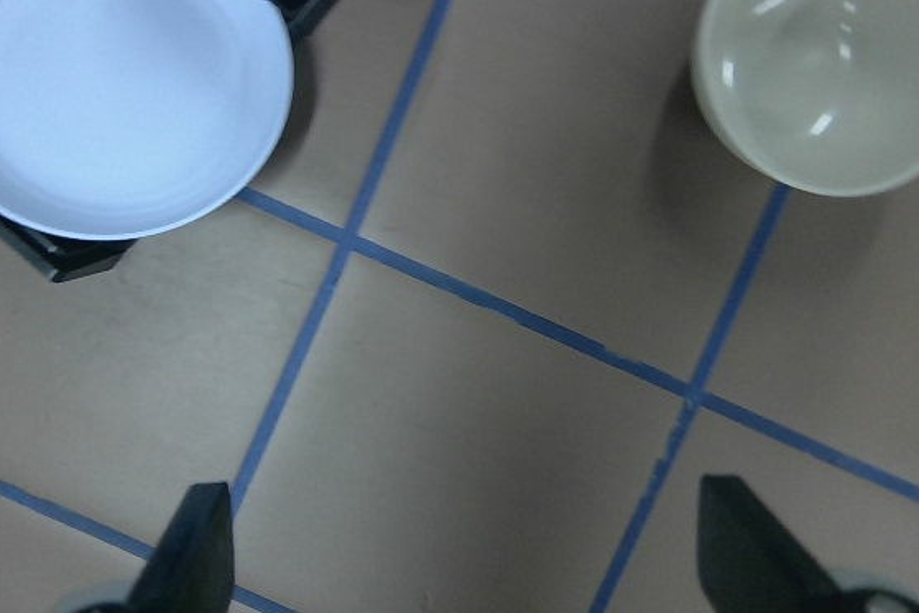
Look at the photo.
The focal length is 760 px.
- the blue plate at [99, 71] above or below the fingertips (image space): Above
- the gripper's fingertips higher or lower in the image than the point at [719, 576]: Higher
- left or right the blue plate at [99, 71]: Left
